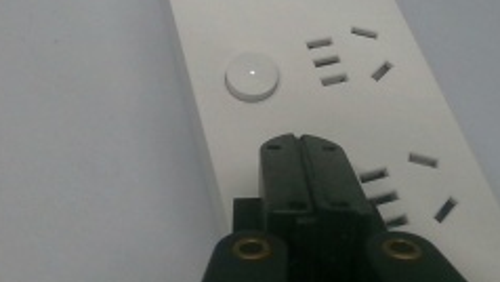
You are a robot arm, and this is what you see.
Does the round button at (253, 70) measure less than 3 cm from side to side?
Yes
How far into the scene is the power strip, counting from the camera?
12.6 cm
Find the depth of the round button at (253, 70).
12.3 cm
